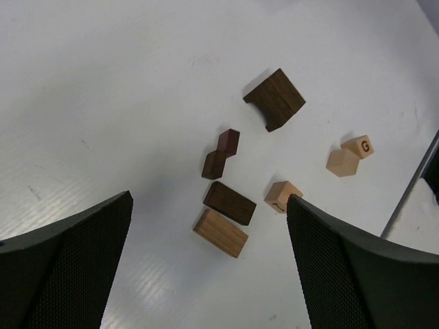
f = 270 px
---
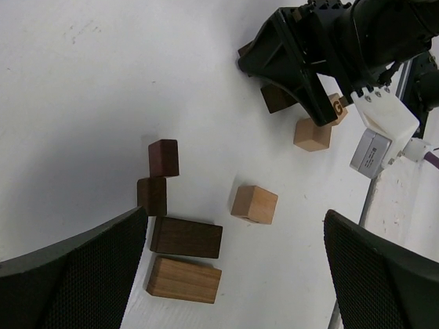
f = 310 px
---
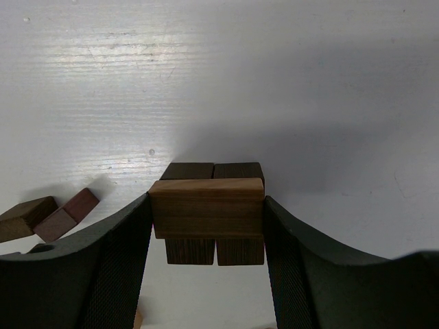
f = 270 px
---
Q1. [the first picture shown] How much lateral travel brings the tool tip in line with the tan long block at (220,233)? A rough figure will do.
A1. right by 7 millimeters

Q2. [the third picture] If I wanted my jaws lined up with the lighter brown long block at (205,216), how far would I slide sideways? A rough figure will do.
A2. left by 1 millimeter

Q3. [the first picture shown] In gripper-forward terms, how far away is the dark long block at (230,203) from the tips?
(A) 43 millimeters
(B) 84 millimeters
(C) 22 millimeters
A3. (B)

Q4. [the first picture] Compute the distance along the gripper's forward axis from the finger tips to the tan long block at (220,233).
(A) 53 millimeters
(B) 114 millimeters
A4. (A)

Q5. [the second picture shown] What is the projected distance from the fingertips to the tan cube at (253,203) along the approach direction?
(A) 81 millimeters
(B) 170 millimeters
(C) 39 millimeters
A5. (A)

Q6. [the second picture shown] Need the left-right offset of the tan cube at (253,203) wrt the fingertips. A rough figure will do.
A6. right by 12 millimeters

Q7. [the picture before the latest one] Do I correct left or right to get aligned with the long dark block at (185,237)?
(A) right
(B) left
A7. (B)

